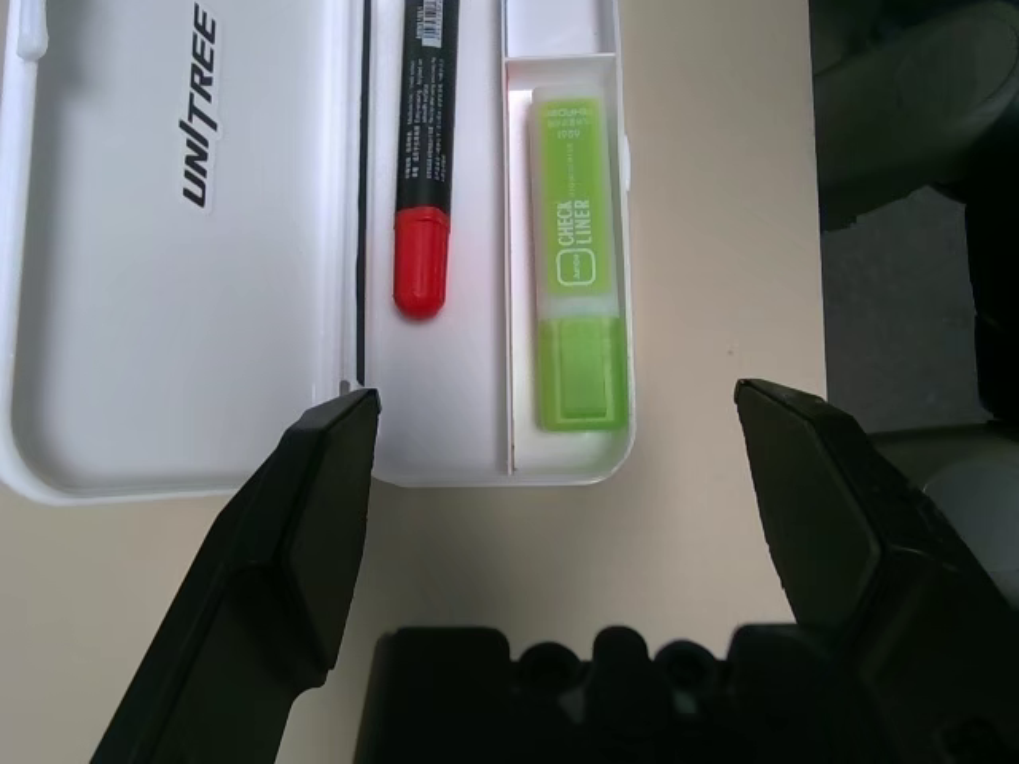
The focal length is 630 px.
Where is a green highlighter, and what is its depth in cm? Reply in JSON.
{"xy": [581, 333], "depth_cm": 18.5}
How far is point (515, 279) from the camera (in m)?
0.197
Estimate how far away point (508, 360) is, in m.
0.193
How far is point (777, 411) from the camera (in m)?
0.103
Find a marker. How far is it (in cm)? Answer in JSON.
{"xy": [422, 295], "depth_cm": 18.7}
